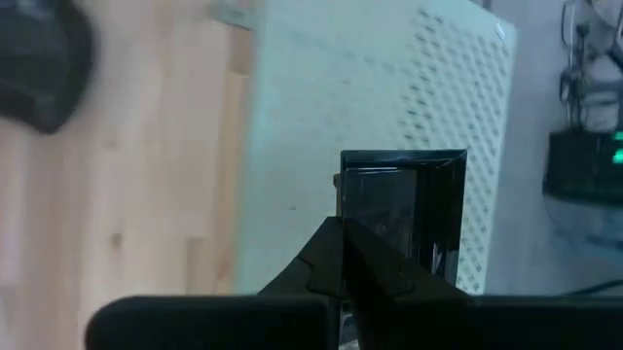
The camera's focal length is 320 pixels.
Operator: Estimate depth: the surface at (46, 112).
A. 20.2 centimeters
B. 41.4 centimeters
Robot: A
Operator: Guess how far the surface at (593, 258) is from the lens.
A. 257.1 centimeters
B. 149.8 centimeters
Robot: A
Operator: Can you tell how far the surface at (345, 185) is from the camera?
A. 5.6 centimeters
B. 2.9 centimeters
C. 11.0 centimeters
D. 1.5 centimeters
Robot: C
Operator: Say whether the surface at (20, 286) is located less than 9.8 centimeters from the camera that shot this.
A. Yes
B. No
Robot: B
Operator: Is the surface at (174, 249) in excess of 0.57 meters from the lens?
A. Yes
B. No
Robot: B
